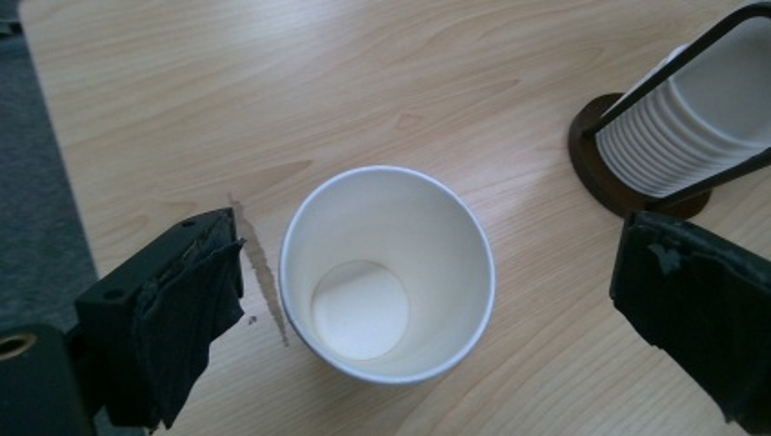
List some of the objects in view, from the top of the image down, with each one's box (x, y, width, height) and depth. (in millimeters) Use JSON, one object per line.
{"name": "white cup", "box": [669, 16, 102, 138], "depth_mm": 197}
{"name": "stacked white paper cup", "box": [596, 18, 175, 180], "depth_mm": 208}
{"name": "white cup", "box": [280, 167, 215, 216], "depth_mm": 224}

